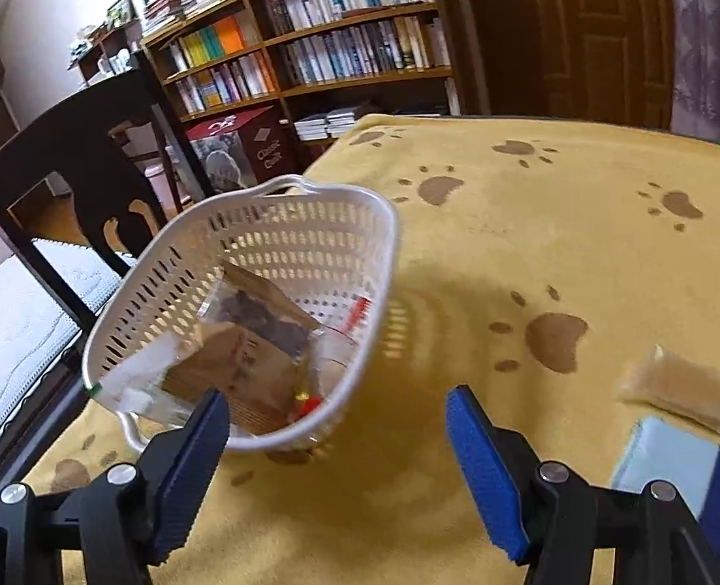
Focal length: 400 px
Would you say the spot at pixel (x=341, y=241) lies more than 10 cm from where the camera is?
yes

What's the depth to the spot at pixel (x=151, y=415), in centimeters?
15.4 cm

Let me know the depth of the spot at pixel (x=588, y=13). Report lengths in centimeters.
103.5 cm

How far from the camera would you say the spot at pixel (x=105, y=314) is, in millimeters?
204 mm

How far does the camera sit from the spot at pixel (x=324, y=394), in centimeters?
16.9 cm

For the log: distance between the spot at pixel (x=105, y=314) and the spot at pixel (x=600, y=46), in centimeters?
168.4 cm

